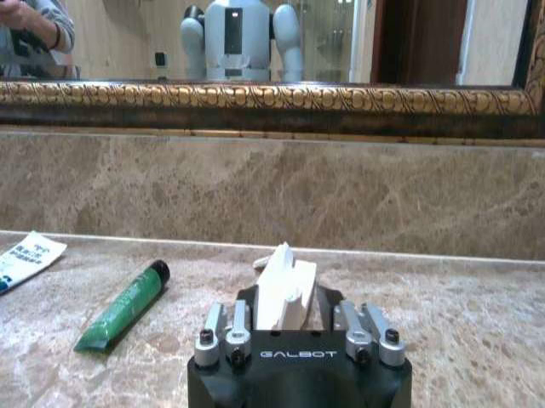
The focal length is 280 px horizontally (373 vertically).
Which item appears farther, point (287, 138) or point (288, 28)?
point (288, 28)

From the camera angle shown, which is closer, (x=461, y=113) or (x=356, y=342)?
(x=356, y=342)

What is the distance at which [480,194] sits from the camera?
0.387 m

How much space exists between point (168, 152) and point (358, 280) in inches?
11.81

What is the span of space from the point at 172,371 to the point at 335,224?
26.7 centimetres

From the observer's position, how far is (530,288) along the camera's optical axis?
33.9 cm

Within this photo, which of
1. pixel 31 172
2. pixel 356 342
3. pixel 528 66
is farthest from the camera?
pixel 31 172

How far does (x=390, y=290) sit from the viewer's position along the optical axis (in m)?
0.330

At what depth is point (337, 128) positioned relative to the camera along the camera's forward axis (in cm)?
38.3

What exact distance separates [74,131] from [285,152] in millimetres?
320

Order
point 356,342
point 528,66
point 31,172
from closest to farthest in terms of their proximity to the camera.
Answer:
1. point 356,342
2. point 528,66
3. point 31,172

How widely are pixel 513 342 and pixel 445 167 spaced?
18.6 cm

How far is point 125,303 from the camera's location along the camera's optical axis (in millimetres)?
265

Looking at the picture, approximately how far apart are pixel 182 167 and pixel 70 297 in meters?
0.184

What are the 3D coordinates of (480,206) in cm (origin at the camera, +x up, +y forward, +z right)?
(0.4, 38.9, 29.4)

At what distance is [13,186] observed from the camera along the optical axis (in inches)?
17.21

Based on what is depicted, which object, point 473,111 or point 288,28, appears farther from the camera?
point 288,28

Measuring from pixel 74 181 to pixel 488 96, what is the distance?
0.596 m

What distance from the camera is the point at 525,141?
1.223ft

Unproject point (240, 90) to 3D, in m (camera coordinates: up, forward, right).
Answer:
(0.121, 0.373, -0.046)

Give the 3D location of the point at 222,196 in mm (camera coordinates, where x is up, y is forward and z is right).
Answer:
(15, 415, -77)

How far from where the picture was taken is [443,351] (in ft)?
0.819

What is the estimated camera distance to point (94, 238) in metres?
0.437
